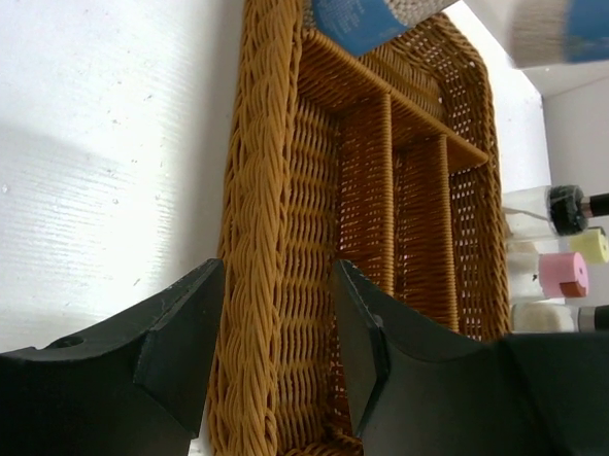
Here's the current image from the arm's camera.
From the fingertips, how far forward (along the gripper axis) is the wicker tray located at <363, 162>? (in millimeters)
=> 149
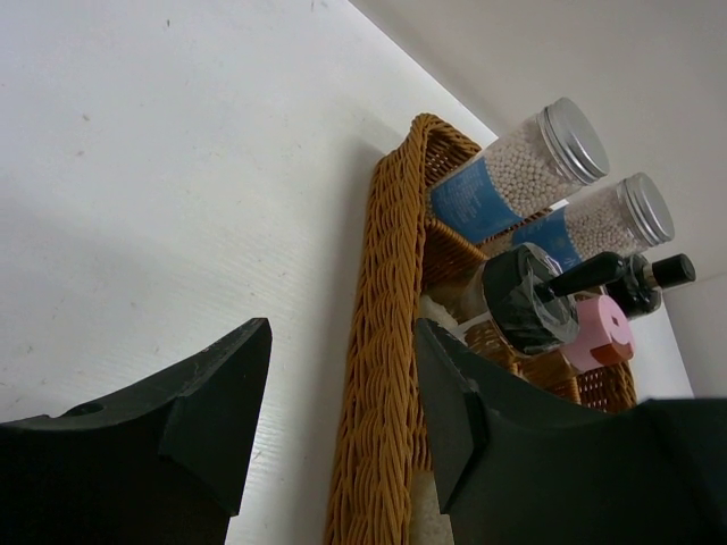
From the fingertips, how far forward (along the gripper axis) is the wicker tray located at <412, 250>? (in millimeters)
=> 106
